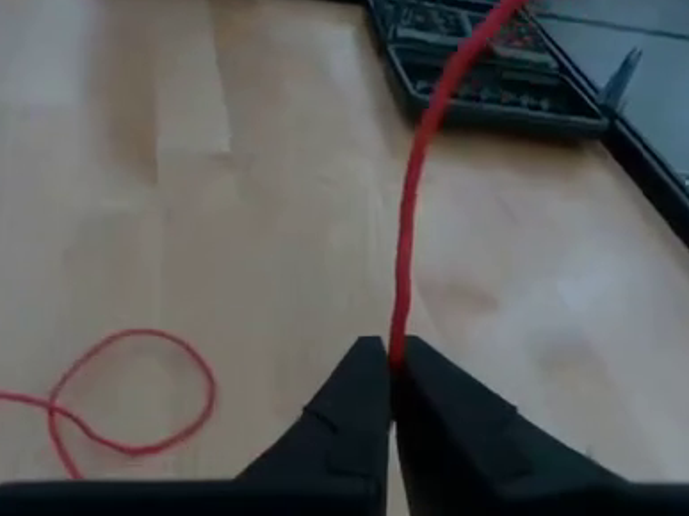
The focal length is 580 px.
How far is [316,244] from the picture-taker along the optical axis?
1.013ft

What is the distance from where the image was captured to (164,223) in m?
0.291

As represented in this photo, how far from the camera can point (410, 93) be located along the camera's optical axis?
0.403m

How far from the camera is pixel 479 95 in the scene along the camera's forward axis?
44.4cm

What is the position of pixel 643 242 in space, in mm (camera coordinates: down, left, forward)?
(-10, -198, 386)

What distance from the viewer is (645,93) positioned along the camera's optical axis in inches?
103.96

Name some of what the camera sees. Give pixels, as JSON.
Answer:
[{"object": "red cord", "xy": [413, 171]}]

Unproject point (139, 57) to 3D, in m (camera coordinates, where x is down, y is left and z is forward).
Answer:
(-0.135, 0.138, 0.386)

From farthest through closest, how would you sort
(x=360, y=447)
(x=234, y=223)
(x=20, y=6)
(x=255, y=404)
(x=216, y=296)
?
(x=20, y=6) > (x=234, y=223) > (x=216, y=296) > (x=255, y=404) > (x=360, y=447)

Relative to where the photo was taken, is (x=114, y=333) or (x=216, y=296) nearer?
(x=114, y=333)

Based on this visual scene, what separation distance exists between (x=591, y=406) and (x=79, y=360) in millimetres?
234

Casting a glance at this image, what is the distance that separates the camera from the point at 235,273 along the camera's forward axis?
281mm

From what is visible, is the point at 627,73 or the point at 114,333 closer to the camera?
the point at 114,333

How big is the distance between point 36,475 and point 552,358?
23.6 centimetres

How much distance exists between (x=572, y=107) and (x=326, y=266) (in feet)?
0.942

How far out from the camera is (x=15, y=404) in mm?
211

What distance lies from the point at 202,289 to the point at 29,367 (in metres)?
0.079

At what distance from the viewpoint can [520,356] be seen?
0.291 metres
